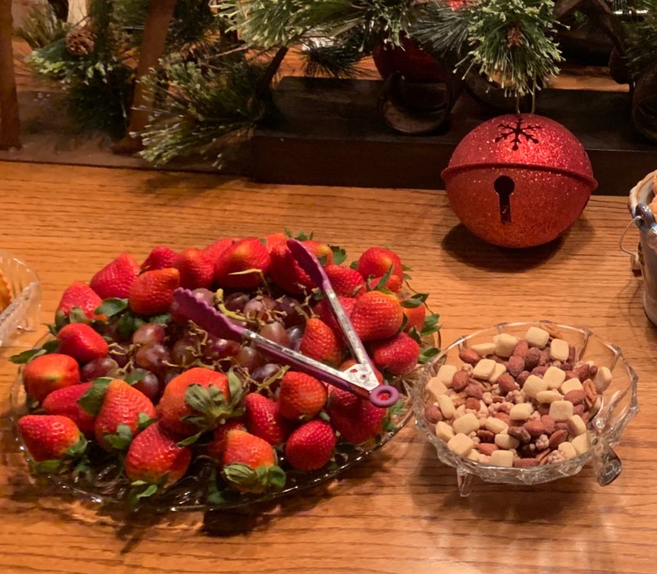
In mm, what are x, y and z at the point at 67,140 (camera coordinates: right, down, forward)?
(-371, -208, 1083)

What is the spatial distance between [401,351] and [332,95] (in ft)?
1.78

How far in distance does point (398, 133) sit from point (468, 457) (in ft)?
1.68

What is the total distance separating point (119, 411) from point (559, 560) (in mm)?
322

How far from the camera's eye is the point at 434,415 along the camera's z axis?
564 mm

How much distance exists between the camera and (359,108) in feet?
3.29

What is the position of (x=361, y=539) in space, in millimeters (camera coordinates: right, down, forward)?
(24, 180, 543)

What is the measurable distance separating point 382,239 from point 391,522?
0.40m

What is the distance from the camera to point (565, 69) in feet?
3.90

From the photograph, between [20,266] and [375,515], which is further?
[20,266]

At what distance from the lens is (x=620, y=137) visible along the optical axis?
912mm

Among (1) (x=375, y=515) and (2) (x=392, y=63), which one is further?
(2) (x=392, y=63)

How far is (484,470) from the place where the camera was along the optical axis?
52cm

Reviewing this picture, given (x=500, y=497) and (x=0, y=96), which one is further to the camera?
(x=0, y=96)

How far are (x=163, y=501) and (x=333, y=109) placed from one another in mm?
613

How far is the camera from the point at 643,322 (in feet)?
2.43

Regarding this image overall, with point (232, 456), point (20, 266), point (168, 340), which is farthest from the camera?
point (20, 266)

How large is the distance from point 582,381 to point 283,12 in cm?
51

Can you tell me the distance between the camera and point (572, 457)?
1.70ft

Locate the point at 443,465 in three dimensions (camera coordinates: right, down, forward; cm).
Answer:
(9, 14, 60)

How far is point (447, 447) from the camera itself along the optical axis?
537 millimetres

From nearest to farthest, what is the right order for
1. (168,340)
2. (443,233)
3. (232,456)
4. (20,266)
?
1. (232,456)
2. (168,340)
3. (20,266)
4. (443,233)

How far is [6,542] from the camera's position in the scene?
0.55m
